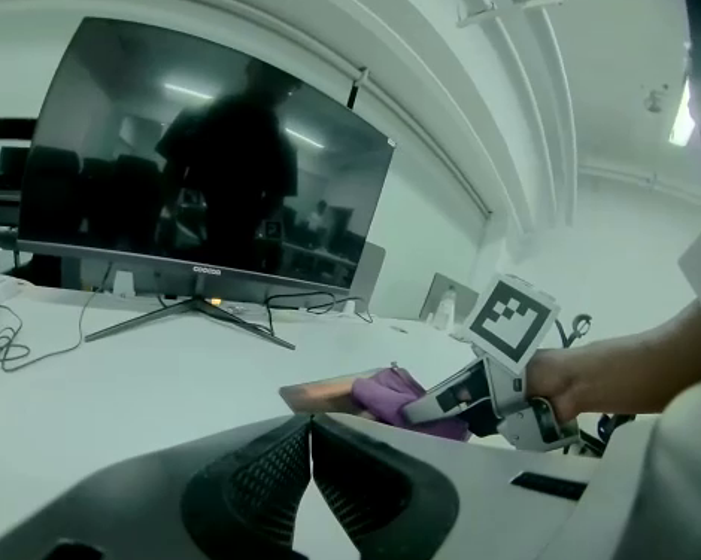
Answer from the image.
The depth of pixel 443,146 is 128.2 cm.
Out of pixel 503,358 and pixel 352,440, closest to the camera is pixel 352,440.
In the comparison between pixel 407,261 and pixel 293,371, the closer to the camera is pixel 293,371.
Judging by eye, pixel 288,408 is 22.8 cm from the camera.
The photo places pixel 163,160 at a depth of 22.3 cm.
Straight-line distance, pixel 352,440 to pixel 163,160: 36.9 cm.
The Euclidean distance from pixel 443,146 to pixel 407,261 measures 74.1 cm.
